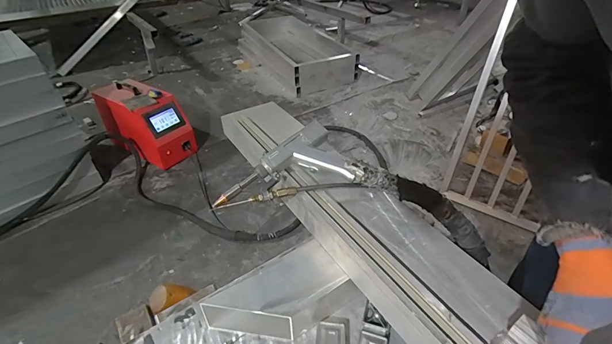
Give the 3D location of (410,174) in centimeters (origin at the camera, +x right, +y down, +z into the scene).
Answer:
(54.4, 1.0, 178.2)

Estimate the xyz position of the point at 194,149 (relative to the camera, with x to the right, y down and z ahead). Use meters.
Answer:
(-0.658, -0.134, 2.010)

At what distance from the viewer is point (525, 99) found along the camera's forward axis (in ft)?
1.295

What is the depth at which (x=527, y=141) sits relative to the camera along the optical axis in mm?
403

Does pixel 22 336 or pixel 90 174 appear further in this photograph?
pixel 90 174

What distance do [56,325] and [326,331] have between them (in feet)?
3.812

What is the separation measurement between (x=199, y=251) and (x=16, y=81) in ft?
3.832

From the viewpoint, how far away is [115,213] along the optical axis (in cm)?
164.5

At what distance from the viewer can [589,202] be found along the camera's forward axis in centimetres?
34.0

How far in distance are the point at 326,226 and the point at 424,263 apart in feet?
0.502

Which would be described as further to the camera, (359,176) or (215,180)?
(215,180)

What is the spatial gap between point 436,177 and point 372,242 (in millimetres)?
1374

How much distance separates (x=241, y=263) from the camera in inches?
54.08

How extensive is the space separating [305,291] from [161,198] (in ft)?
4.590

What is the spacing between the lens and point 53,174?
1717mm

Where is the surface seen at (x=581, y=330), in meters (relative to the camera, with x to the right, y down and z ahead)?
(0.249, 0.143, 0.308)

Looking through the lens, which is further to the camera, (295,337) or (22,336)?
(22,336)

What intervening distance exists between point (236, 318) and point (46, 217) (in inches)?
63.01

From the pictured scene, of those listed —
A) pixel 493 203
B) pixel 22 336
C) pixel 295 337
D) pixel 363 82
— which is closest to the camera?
pixel 295 337

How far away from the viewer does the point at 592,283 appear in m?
0.320

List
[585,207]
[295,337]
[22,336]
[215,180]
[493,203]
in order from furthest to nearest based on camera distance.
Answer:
[215,180], [493,203], [22,336], [295,337], [585,207]

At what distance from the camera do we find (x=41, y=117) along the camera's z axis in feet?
5.402

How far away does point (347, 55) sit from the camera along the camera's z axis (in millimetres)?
2510
